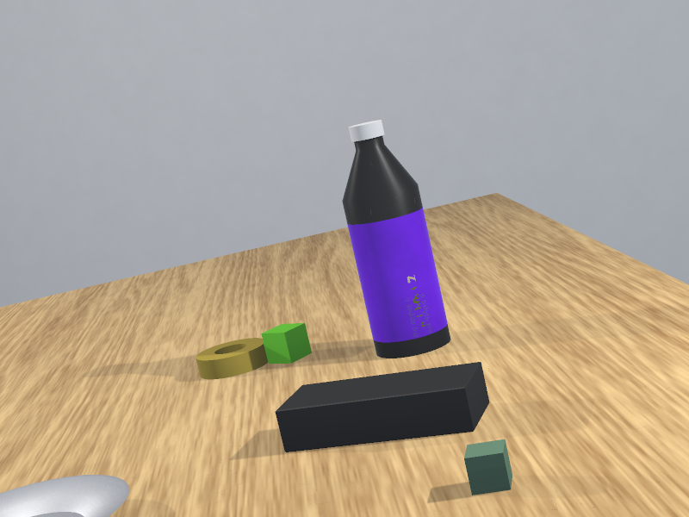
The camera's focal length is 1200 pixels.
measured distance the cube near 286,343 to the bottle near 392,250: 156 mm
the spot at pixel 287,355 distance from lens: 1135 mm
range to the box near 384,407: 839 mm
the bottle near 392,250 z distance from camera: 1045 mm
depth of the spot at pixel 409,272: 1050 mm
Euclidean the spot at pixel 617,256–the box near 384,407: 526 mm
